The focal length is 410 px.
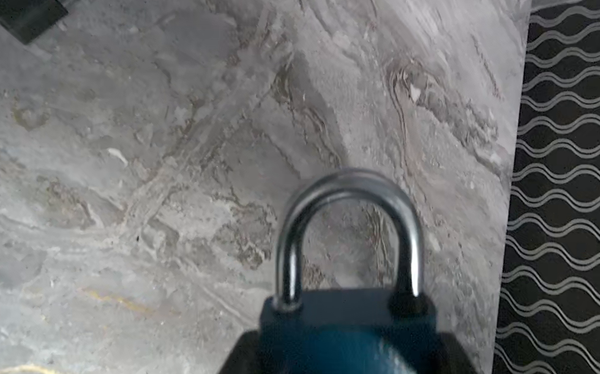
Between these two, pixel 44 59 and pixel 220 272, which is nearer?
pixel 44 59

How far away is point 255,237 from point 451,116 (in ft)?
1.052

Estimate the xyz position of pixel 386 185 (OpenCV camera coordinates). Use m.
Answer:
(0.018, -0.001, 0.085)

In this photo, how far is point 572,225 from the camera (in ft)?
2.006

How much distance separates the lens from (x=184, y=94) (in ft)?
1.003

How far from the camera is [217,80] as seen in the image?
320mm

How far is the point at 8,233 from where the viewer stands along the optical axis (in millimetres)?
257

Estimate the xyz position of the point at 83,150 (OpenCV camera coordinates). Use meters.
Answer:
(-0.131, -0.024, 0.273)

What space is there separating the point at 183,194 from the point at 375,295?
24.3 centimetres

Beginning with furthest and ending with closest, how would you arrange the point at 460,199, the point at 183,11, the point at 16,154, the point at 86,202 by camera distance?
the point at 460,199 → the point at 183,11 → the point at 86,202 → the point at 16,154

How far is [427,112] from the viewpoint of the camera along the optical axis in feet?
1.613

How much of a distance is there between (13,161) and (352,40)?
0.289 m

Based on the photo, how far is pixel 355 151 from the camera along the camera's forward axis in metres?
0.419

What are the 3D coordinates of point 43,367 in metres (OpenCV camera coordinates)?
(-0.144, 0.093, 0.277)

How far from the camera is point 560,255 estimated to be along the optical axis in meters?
0.619

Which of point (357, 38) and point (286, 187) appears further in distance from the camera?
point (357, 38)

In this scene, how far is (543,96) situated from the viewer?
68.3 cm

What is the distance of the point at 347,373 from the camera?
3.40 inches

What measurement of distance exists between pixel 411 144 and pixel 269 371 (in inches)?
16.53

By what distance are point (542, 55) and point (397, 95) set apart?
44.4 centimetres

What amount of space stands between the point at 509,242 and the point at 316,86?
49.6cm

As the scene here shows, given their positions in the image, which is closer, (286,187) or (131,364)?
(131,364)

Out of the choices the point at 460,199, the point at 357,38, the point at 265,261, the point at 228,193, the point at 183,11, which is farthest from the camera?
the point at 460,199
